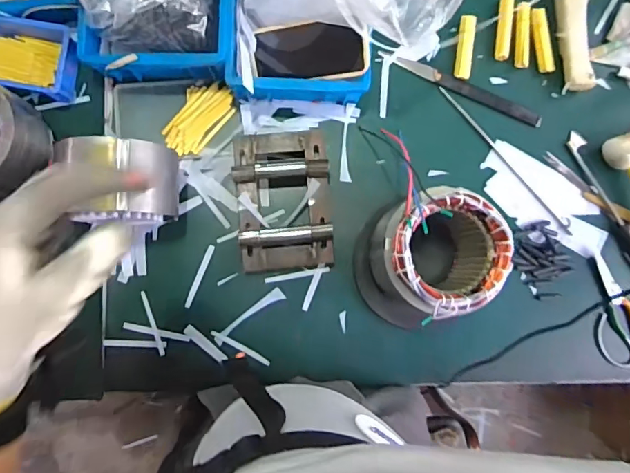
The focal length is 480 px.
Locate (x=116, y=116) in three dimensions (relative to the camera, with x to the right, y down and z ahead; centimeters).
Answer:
(-30.0, -18.1, 72.0)

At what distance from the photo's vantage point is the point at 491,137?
0.756 m

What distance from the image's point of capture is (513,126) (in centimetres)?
75.8

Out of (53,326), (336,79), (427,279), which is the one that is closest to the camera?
(53,326)

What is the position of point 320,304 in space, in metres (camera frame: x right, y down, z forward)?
(0.009, 0.104, 0.729)

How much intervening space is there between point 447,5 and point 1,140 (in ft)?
1.835

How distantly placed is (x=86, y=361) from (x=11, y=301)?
499 millimetres

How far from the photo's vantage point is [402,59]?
0.747 meters

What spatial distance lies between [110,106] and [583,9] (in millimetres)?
742

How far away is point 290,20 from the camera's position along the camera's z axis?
0.650m

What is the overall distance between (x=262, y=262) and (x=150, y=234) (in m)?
0.175

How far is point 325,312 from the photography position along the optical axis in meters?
0.729

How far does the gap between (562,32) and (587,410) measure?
4.317 ft

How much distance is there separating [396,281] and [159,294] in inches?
14.15

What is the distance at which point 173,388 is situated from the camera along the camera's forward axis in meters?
0.720

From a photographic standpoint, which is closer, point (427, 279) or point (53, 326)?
point (53, 326)

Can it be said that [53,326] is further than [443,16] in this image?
No

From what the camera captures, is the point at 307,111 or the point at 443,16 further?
the point at 307,111

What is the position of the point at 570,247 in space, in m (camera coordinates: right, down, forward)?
(0.402, 0.018, 0.752)

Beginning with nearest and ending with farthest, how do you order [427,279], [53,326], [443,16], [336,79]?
[53,326] < [443,16] < [336,79] < [427,279]

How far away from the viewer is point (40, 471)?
4.852ft

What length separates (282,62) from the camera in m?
0.757

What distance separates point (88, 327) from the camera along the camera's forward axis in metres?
0.694
